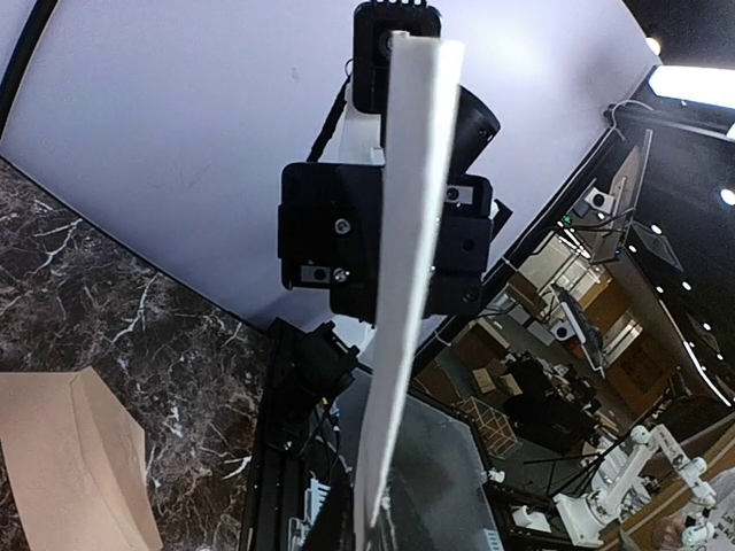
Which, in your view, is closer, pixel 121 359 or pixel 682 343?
pixel 121 359

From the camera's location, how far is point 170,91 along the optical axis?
560mm

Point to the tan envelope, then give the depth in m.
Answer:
[68, 458], 0.280 m

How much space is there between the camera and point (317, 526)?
6.7 centimetres

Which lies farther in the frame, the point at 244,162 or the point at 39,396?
the point at 244,162

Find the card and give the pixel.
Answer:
(404, 230)

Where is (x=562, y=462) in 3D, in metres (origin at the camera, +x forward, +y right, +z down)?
(3.094, 1.929, 1.741)

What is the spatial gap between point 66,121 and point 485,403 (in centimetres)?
334.8

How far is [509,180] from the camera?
26.16 inches

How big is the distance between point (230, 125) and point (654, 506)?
258.6 centimetres

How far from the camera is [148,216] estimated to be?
0.64 metres

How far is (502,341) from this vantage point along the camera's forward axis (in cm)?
362.4

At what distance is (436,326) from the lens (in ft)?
2.54

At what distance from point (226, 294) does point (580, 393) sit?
3757mm

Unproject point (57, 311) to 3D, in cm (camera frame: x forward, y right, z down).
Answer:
(40.1, -38.1, 4.4)

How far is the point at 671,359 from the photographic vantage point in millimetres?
4069

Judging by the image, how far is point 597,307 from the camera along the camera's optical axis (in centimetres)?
486.9

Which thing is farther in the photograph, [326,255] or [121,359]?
[121,359]

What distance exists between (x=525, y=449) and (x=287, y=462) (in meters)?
3.17
